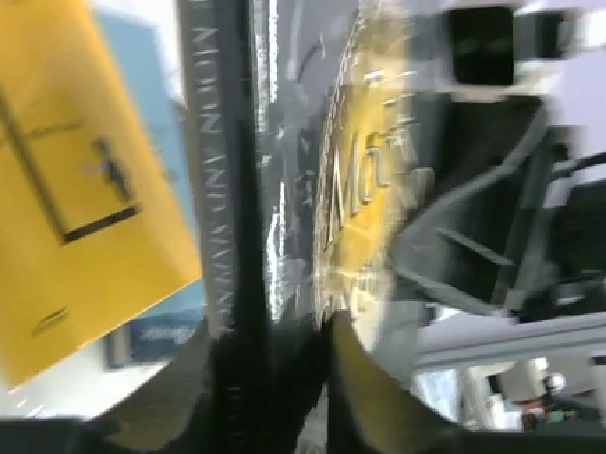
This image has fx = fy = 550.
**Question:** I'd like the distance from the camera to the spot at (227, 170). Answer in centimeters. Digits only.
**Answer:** 9.7

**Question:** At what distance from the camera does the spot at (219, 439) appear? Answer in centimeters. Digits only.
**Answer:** 10.4

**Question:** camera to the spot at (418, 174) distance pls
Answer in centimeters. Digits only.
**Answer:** 21.8

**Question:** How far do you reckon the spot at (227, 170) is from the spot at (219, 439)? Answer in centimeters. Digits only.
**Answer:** 5.2

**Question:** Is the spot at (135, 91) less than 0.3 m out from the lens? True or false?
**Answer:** false

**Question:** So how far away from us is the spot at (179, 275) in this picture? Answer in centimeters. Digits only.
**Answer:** 35.2

